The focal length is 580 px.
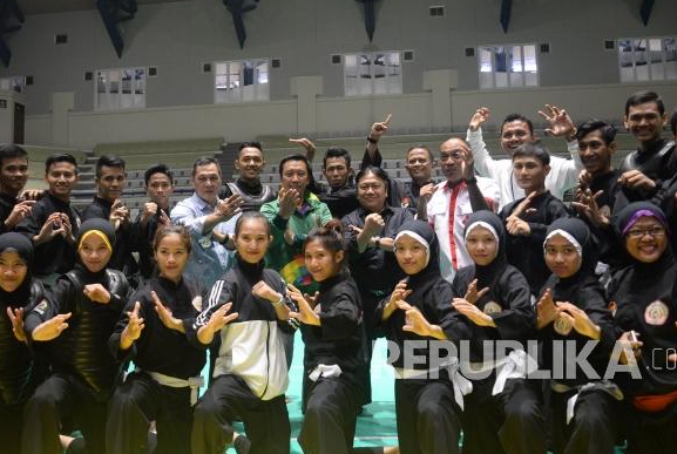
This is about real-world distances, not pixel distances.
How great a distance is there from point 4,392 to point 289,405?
103 inches

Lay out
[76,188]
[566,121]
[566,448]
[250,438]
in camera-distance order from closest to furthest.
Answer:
[566,448] → [250,438] → [566,121] → [76,188]

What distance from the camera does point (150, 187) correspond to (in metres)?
5.46

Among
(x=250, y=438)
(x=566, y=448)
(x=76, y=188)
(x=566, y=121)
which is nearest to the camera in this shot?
(x=566, y=448)

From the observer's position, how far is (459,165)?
5.00 metres

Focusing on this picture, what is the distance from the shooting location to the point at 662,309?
11.3ft

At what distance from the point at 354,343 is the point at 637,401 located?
68.7 inches

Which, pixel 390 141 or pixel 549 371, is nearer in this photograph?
pixel 549 371

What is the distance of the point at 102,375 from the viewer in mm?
4032

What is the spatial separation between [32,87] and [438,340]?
835 inches

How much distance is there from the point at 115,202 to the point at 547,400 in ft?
12.7

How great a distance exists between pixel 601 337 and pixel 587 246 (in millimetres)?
576

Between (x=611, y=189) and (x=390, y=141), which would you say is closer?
(x=611, y=189)

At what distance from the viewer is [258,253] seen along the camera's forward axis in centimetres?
410

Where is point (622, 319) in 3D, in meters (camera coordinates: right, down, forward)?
(1.67, 0.54, 3.57)

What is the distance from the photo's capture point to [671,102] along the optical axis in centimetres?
1858

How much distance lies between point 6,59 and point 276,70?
9.94m

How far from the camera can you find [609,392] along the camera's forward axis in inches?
138

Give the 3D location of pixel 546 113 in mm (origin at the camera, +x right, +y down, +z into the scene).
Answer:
(2329, -1288, 6666)

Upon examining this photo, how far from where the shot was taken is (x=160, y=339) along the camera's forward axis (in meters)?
3.97

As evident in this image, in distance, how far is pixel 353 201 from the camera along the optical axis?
5554 millimetres

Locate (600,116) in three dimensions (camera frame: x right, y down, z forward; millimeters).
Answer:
(8065, -3431, 18408)

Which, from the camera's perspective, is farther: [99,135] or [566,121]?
[99,135]
